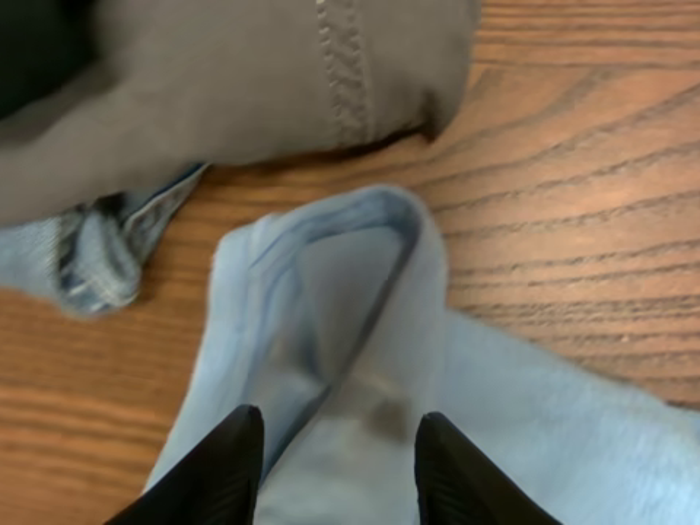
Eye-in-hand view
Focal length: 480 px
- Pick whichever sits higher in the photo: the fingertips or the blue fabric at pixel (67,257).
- the blue fabric at pixel (67,257)
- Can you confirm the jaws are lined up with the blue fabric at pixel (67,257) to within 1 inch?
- no
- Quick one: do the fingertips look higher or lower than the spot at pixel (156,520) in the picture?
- higher
